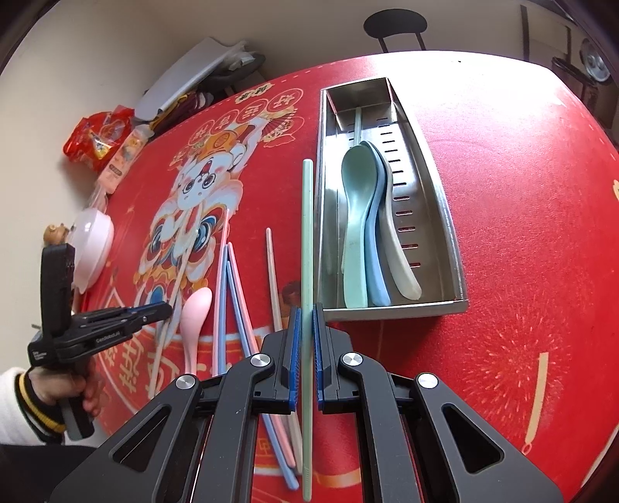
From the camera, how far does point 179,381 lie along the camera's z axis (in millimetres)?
63

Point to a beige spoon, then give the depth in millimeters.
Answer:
(398,255), 155 millimeters

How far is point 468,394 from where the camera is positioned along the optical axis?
113 millimetres

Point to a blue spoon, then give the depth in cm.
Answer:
[376, 271], 15.8 cm

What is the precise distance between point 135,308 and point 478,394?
32.7cm

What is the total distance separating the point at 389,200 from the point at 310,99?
0.268 meters

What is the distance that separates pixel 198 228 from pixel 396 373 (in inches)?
10.93

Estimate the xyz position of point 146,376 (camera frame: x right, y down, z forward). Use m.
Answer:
(-0.203, 0.152, 0.229)

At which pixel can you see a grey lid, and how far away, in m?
(193, 73), 0.707 m

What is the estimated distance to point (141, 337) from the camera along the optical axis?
260 millimetres

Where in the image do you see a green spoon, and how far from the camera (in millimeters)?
(354, 216), 182 millimeters

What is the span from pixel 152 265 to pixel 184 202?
0.365 feet

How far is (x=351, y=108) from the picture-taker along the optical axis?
10.74 inches

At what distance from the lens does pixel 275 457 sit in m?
0.142

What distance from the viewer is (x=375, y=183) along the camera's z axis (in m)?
0.183

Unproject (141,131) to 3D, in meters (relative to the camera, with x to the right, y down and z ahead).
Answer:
(-0.621, -0.480, 0.657)

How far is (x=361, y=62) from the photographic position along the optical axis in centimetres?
33.6

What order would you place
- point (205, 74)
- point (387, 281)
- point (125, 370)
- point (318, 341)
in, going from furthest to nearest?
point (205, 74)
point (125, 370)
point (387, 281)
point (318, 341)

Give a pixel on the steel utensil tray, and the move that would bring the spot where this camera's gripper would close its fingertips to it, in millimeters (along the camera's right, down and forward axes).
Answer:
[444, 216], offset (88, -63, 3)

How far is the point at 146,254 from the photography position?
332 mm

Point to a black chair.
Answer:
(394, 23)

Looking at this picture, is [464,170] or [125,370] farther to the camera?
[125,370]

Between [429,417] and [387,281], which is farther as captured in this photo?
[387,281]
